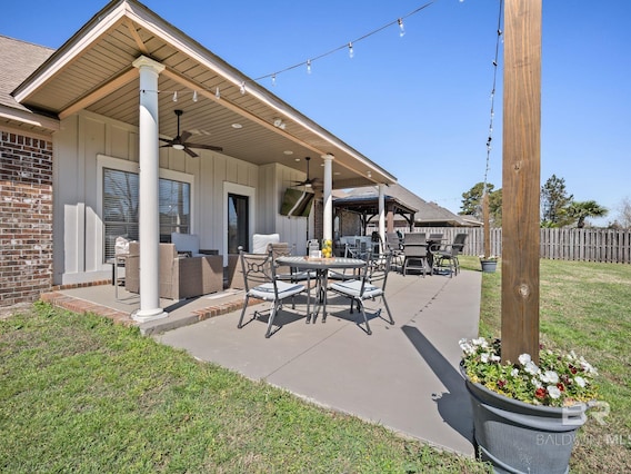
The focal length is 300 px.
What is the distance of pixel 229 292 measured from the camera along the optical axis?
15.7ft

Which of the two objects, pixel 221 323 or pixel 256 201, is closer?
pixel 221 323

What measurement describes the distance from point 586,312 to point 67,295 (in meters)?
7.46

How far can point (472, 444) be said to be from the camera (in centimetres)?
150

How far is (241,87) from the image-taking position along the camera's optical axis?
12.2 feet

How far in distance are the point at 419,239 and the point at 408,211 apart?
5.16m

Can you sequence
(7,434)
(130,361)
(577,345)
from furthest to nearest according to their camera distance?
(577,345) → (130,361) → (7,434)

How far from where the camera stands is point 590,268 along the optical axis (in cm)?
1026

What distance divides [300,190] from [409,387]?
712 cm

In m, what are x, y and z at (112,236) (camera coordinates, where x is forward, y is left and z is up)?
(5.26, 3.52, 0.01)

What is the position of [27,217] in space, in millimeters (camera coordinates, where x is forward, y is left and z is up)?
(4203, 3992, 271)

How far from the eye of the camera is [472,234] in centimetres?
1583

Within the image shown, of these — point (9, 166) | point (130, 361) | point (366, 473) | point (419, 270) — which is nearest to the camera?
point (366, 473)

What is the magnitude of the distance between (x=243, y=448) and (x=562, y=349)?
10.1ft

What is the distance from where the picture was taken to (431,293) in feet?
17.6

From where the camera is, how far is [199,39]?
3.18 meters

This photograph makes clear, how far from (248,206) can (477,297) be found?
577 cm

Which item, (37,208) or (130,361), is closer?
(130,361)

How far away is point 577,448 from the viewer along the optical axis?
5.05ft

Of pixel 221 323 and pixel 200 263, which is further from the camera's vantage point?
pixel 200 263

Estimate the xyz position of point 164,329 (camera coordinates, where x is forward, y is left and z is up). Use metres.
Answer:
(3.11, 1.55, -0.95)

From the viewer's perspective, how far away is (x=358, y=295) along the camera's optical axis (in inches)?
129

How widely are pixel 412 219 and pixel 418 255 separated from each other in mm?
5428
